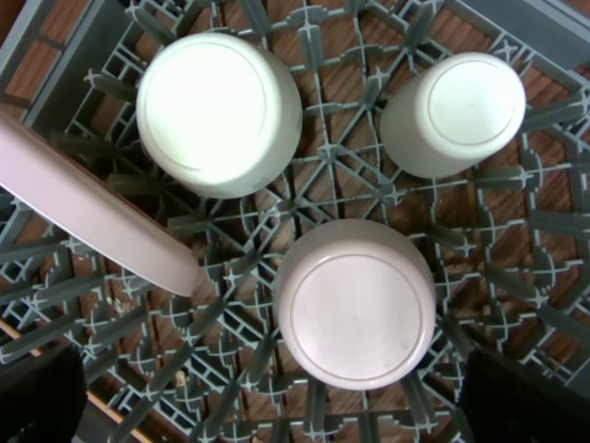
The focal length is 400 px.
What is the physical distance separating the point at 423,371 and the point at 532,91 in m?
0.24

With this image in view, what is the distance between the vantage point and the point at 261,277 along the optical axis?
1.136ft

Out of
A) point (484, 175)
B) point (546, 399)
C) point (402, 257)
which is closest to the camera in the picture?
point (546, 399)

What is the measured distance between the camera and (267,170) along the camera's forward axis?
0.907 ft

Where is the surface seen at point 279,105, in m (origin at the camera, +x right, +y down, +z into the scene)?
(-0.010, -0.074, 0.255)

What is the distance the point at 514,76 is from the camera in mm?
216

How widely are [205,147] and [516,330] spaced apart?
28.4cm

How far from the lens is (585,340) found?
0.28m

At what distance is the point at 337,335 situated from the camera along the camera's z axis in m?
0.25

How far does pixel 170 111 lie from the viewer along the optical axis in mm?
258

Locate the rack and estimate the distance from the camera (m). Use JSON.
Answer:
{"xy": [572, 247], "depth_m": 0.320}

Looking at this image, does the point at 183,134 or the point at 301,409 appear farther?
the point at 301,409

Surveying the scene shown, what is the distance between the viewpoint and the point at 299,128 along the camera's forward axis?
297mm

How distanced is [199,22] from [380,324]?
0.945 ft

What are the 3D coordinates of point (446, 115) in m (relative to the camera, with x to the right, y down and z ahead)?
(0.082, -0.058, 0.220)

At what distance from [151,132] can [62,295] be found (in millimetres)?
170

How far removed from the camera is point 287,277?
26.7 centimetres

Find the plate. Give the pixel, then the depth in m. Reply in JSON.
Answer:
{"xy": [57, 185], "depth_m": 0.165}

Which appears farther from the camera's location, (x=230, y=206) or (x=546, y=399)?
(x=230, y=206)
